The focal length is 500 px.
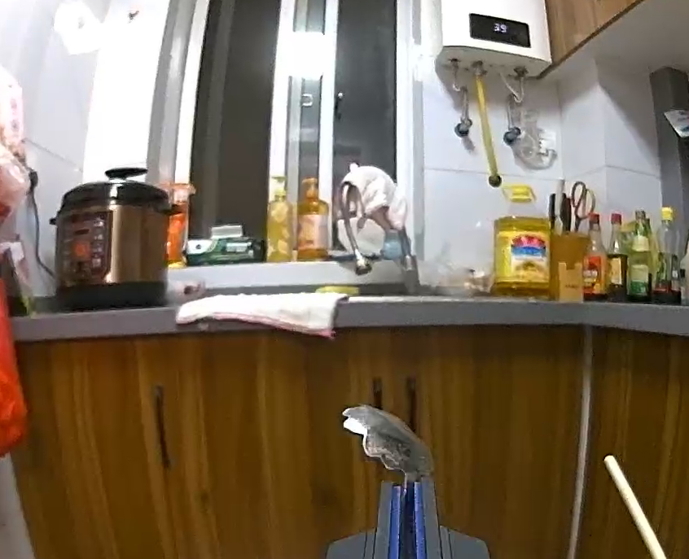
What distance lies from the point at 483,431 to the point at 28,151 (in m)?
1.183

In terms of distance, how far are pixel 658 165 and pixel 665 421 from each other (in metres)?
0.959

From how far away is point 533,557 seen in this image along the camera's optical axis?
911mm

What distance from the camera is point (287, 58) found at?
1645 mm

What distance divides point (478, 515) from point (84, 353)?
0.840m

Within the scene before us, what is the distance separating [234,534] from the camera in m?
0.863

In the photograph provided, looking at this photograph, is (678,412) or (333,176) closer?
(678,412)

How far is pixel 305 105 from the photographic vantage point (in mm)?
1649

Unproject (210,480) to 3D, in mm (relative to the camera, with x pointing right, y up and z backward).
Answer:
(-260, -363, -863)

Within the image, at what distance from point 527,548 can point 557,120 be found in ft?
4.292

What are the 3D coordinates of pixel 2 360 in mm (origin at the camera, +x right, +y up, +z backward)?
(-546, -96, -653)

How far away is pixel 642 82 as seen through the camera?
130.2cm

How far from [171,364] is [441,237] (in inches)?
35.13

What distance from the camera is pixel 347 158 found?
5.457 ft

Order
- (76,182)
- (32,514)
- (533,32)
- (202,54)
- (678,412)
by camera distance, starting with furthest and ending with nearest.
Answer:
(202,54)
(533,32)
(76,182)
(32,514)
(678,412)

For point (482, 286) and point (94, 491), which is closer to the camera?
point (94, 491)

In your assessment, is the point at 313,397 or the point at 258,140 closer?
the point at 313,397

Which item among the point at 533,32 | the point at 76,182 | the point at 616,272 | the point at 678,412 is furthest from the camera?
the point at 533,32

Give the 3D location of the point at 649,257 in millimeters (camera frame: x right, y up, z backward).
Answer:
(796, 89, -1157)

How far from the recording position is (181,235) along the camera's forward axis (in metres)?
1.494

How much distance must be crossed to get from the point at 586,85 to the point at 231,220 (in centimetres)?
118.3

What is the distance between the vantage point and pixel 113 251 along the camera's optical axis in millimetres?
960

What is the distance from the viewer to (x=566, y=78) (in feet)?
4.787
